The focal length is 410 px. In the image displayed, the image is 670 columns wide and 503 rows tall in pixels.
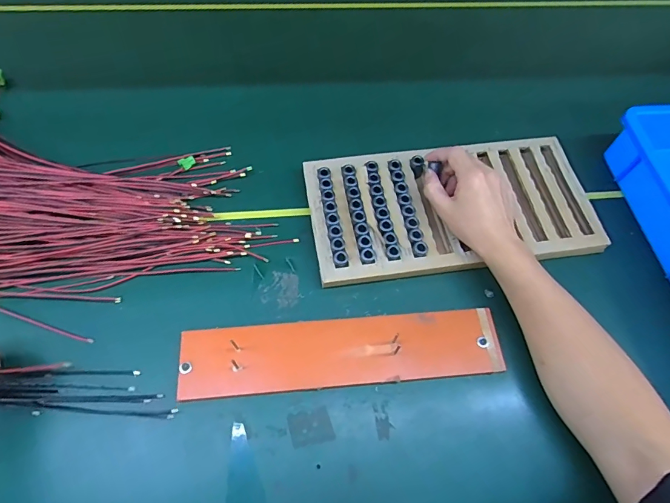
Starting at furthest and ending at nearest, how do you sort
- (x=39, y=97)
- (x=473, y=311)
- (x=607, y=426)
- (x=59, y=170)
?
(x=39, y=97), (x=59, y=170), (x=473, y=311), (x=607, y=426)

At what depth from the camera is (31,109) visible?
583 mm

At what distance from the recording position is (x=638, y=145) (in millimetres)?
497

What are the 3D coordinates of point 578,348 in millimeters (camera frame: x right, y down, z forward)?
(236, 94, 400)

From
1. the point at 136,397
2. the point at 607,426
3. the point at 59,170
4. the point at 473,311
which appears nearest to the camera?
the point at 607,426

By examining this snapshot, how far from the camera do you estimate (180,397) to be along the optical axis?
16.40 inches

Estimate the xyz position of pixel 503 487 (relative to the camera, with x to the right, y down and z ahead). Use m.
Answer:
(0.163, 0.228, 0.399)

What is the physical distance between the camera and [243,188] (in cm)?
54.1

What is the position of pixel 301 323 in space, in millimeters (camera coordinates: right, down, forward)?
(-37, 78, 451)

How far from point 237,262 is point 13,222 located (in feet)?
0.860

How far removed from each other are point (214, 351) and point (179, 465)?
0.359 ft

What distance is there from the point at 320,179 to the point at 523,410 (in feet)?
1.134

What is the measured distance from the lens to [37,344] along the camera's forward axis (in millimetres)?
436

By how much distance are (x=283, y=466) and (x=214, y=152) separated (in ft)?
1.310

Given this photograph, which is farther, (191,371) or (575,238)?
(575,238)

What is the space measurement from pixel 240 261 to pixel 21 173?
29.3 cm

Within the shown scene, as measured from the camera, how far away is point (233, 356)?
1.430 ft

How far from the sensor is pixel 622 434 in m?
0.368

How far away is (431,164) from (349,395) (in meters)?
0.289

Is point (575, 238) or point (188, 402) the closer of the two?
point (188, 402)

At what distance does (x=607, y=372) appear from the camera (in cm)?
38.9

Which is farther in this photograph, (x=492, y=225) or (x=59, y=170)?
(x=59, y=170)

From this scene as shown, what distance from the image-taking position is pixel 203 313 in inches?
18.33
